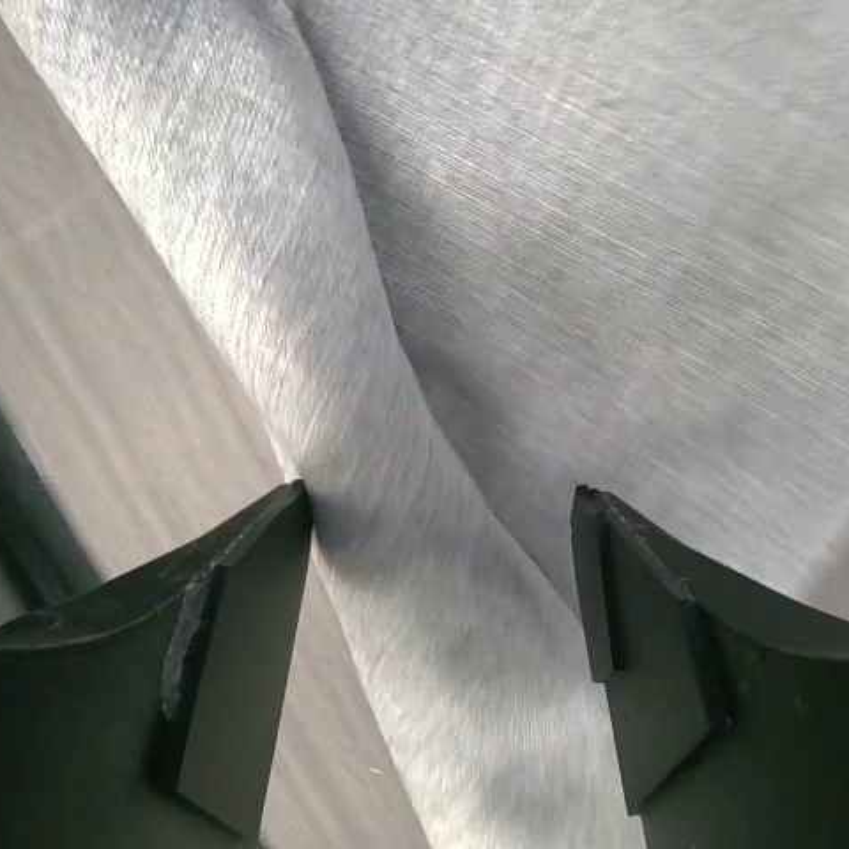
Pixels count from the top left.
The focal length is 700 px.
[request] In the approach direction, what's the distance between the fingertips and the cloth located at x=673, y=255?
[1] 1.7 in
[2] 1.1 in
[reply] 1
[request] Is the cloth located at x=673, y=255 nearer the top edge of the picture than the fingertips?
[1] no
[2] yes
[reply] 2
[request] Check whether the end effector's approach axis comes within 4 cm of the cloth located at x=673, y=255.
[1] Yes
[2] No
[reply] 2
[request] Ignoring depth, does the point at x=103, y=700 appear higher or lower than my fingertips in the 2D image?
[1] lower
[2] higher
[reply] 1
